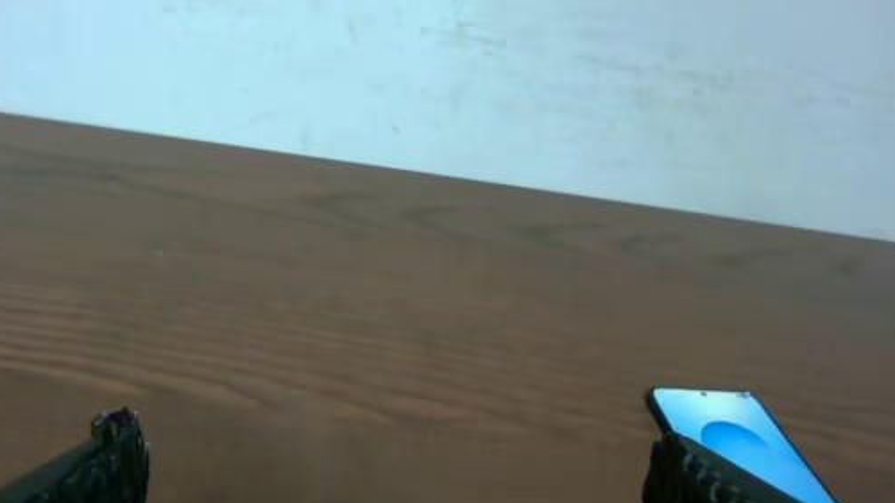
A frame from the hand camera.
From fingertips to the phone at column 720, row 417, what's the distance? 33.3 cm
